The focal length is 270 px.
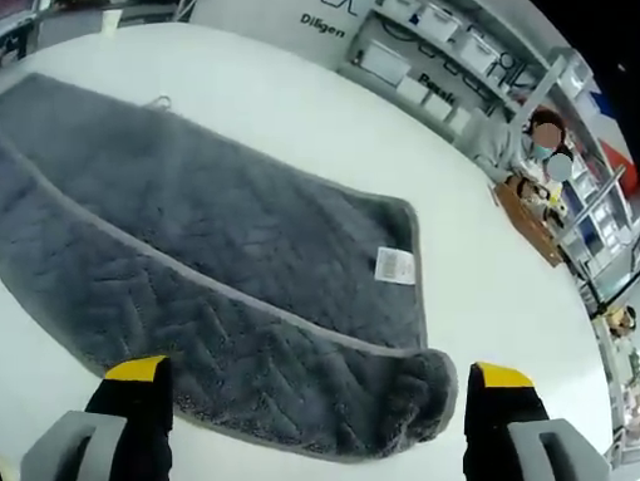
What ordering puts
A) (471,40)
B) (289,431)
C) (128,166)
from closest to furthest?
(289,431)
(128,166)
(471,40)

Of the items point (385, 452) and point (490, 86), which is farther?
point (490, 86)

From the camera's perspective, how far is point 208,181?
0.697ft

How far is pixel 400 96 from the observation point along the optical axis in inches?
75.33

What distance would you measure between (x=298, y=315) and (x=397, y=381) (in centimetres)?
8.0

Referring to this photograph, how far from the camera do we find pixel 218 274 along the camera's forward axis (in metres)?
0.162

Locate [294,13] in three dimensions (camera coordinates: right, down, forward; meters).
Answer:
(-0.221, -2.219, 1.872)

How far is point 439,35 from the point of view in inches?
54.49

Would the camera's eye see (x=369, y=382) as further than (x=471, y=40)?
No

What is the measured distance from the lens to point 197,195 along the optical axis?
19.6 cm

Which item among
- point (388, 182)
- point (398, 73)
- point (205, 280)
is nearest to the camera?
point (205, 280)

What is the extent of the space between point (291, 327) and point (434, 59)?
2803 millimetres

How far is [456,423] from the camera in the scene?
0.546 ft

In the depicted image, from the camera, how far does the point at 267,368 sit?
0.138 meters

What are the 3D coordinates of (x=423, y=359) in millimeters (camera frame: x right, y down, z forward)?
(69, 79, 154)

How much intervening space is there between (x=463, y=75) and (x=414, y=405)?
2.896 meters

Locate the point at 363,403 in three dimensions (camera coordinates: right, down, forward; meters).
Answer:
(0.028, 0.103, 0.143)

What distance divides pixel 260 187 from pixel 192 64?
0.407 metres

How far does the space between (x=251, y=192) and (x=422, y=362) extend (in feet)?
0.629

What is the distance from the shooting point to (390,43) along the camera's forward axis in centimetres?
194.9

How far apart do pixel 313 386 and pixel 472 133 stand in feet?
4.963

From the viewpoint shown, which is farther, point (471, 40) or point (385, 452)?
point (471, 40)

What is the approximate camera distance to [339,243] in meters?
0.234
